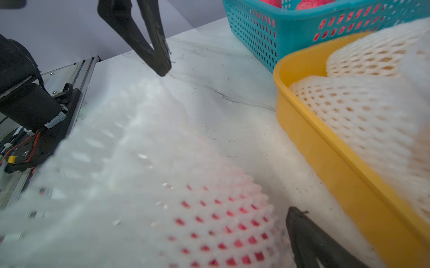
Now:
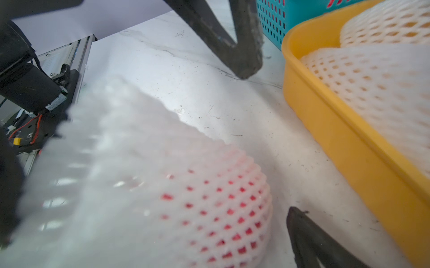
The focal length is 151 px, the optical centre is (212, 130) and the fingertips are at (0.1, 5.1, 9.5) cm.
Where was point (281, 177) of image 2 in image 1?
[276, 199]
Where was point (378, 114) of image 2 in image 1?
[362, 143]
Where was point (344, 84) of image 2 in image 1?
[330, 112]
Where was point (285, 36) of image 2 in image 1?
[276, 64]
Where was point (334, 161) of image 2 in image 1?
[326, 185]
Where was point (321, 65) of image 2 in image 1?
[310, 94]
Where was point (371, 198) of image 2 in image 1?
[364, 225]
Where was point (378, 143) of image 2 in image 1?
[363, 170]
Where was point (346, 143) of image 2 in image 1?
[335, 168]
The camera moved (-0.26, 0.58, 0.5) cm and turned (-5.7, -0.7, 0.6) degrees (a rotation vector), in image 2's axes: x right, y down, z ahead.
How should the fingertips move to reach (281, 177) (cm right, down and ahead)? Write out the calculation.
Match in image 1: (276, 199)
Lens distortion: small
With the camera's turn undone = (276, 199) rotated by (5.7, 0.7, -0.6) degrees = (276, 181)
Disparity in x = 276 - 281 = -5 px, too small to triangulate
Depth by eye ≈ 14.5 cm
Right of the camera ≈ 6.7 cm
Down from the camera ≈ 4.2 cm
Offset = (right, down, depth) - fingertips = (6.7, 4.2, 14.5) - (0.1, 5.1, 9.5) = (6.6, -0.9, 5.0) cm
Between the fingers? no
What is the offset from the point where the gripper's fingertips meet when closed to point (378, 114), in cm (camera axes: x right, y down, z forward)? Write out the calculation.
Match in image 1: (362, 143)
Lens distortion: small
With the camera's turn undone = (362, 143) rotated by (5.7, 0.7, -0.6) degrees = (365, 126)
Disparity in x = 365 - 378 = -13 px
Pixels from centre = 365 - 212 = 153 px
Depth = (focal length · move right - pixels from centre · move ahead) / disparity = (151 · (-0.26) - 153 · 0.5) / (-13) = (-39.26 - 76.5) / (-13) = -115.76 / (-13) = 8.9 cm
Right of the camera = (x - centre x) · depth / focal length = (378 - 212) · 8.9 / 151 = 9.8 cm
Down from the camera = (y - centre y) · depth / focal length = (114 - 130) · 8.9 / 151 = -0.9 cm
Offset = (right, down, depth) - fingertips = (9.8, -0.9, 8.9) - (0.1, 5.1, 9.5) = (9.7, -6.0, -0.6) cm
Between the fingers? no
